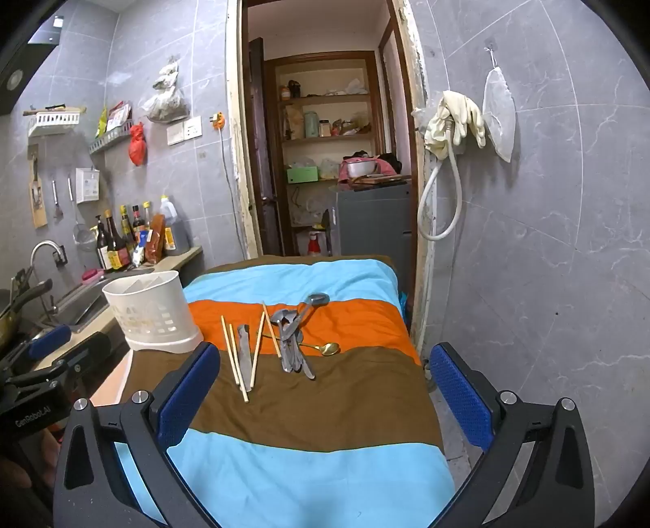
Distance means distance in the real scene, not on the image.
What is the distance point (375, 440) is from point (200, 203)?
1001 millimetres

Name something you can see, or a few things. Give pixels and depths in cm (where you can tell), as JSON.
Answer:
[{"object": "striped cloth", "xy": [309, 398], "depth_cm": 27.0}, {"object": "knife", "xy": [245, 351], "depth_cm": 35.9}, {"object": "tiled wall", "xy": [549, 244]}, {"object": "gold spoon", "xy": [327, 347], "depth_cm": 35.9}]

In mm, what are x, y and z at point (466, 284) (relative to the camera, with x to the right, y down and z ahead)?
(547, 50, 839)

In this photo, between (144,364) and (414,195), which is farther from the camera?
(414,195)

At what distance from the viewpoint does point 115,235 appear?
2.523 ft

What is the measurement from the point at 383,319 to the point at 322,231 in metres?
1.675

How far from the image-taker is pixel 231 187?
0.890 metres

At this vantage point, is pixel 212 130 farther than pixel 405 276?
No

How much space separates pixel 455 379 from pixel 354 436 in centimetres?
18.9

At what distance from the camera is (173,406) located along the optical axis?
63 mm

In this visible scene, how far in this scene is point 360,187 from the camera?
4.227ft

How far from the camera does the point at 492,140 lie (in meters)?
0.491

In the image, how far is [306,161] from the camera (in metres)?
2.054

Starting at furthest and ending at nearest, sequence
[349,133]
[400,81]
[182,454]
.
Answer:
1. [349,133]
2. [400,81]
3. [182,454]

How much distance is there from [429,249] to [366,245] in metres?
0.435

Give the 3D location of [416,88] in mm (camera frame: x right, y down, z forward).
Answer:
(362, -704, 720)

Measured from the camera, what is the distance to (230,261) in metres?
1.008

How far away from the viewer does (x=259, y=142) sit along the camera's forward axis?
1399 millimetres
